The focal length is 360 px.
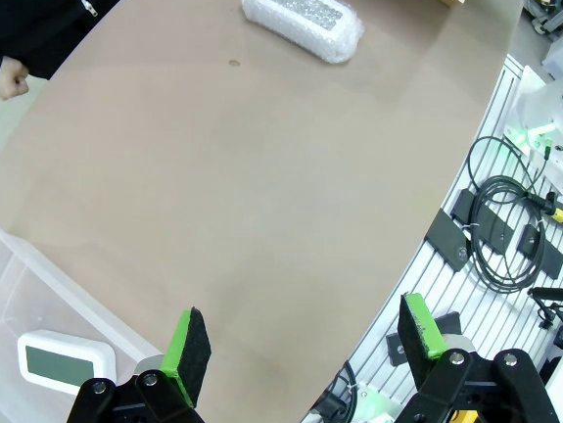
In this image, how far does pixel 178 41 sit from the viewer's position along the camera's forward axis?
1.535 feet

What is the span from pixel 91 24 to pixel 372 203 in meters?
0.568

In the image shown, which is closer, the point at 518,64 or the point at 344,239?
the point at 344,239

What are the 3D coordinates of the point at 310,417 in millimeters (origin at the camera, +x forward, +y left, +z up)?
(542, -51, -357)

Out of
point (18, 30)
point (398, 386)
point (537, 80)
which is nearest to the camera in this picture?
point (18, 30)

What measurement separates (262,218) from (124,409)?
36.7cm

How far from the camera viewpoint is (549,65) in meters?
1.519

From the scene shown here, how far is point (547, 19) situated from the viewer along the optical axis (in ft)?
4.741

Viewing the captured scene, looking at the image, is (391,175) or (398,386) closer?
(391,175)

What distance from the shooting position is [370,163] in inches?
18.55

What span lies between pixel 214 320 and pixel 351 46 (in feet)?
1.348

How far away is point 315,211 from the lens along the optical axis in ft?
1.503

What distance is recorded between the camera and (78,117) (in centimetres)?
44.4

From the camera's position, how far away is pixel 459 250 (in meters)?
0.606

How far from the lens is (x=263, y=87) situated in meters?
0.470

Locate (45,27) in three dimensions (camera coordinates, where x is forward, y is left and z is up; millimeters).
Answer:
(440, 394, 306)

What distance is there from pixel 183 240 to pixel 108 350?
180 millimetres

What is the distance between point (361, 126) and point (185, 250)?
0.290m

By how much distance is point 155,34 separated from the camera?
46.6 centimetres

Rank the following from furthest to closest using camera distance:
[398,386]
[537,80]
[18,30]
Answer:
[537,80]
[398,386]
[18,30]

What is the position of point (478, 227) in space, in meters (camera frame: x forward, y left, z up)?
(0.600, -0.372, -0.031)

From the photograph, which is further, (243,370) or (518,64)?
(518,64)

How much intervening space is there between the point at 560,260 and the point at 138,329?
858 millimetres
